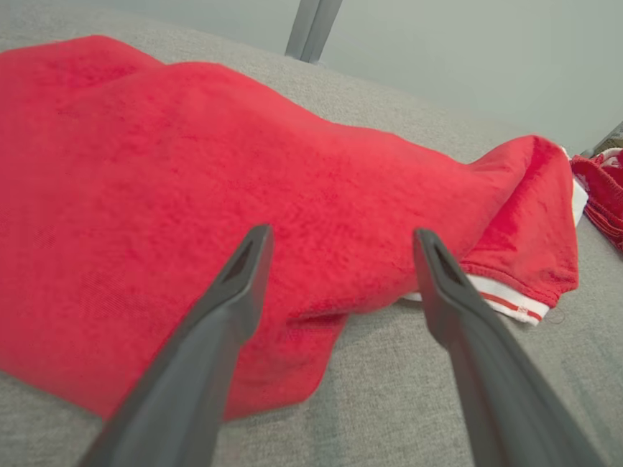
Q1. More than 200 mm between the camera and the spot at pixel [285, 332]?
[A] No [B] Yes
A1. [A] No

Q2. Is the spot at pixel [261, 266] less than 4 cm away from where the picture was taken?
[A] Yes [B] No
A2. [B] No

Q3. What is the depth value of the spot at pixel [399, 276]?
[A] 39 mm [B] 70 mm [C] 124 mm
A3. [C] 124 mm

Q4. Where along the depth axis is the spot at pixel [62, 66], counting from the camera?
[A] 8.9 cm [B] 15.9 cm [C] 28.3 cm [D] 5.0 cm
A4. [B] 15.9 cm

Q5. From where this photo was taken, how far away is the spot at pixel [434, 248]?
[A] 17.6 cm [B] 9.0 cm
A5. [B] 9.0 cm

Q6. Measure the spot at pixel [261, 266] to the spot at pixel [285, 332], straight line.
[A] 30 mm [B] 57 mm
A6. [A] 30 mm

